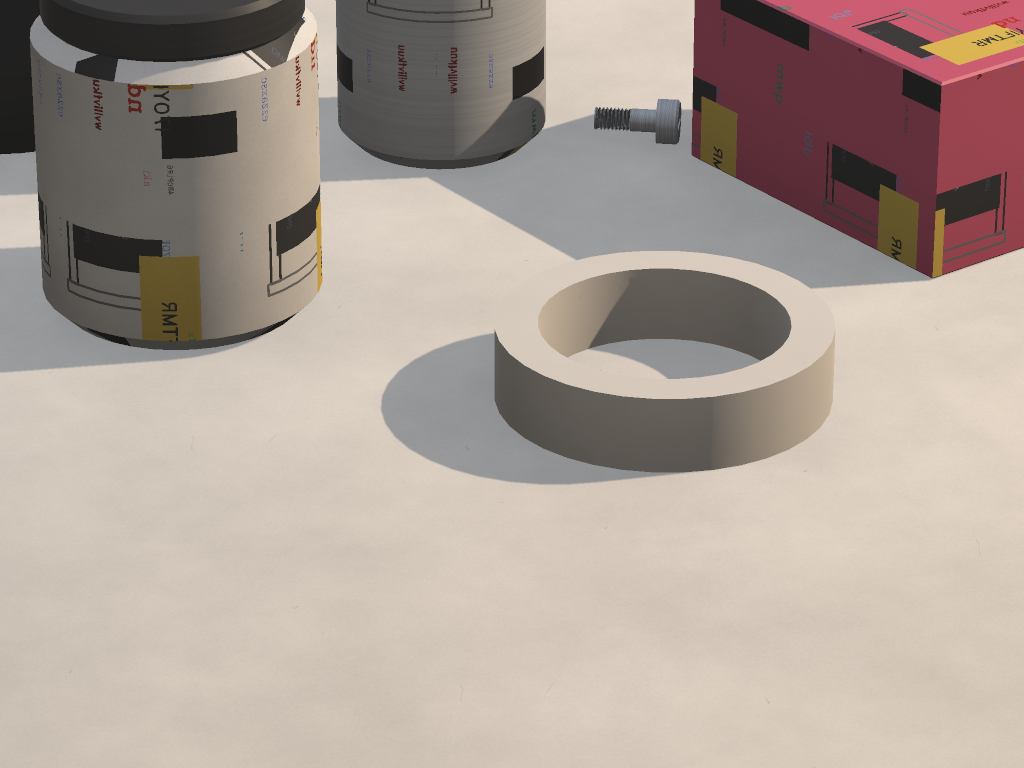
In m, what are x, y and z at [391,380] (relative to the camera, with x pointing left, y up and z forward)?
(0.037, 0.001, 1.343)

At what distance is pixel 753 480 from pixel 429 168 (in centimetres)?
24.4

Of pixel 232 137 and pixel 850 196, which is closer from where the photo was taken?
pixel 232 137

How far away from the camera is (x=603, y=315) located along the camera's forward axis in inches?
53.56

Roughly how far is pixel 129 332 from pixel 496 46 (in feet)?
0.603

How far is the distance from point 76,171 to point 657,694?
0.278m

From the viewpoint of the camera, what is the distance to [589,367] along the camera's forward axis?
1.297m

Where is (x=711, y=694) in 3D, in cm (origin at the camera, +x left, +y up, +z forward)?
(-5.3, -8.3, 117.6)

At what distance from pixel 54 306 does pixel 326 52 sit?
0.777 ft

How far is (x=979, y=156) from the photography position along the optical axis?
55.09 inches

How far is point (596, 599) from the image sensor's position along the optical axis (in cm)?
122.2

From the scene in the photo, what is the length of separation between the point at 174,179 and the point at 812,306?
19.6 cm

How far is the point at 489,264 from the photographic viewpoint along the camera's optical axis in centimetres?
141.8

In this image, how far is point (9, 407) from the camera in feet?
4.353

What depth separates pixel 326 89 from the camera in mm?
1547

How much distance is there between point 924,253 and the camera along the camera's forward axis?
1.407m

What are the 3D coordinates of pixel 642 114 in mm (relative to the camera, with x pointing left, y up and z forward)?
(-44, 91, 1499)

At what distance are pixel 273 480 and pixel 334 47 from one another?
0.331 metres

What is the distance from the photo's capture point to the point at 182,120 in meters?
1.321
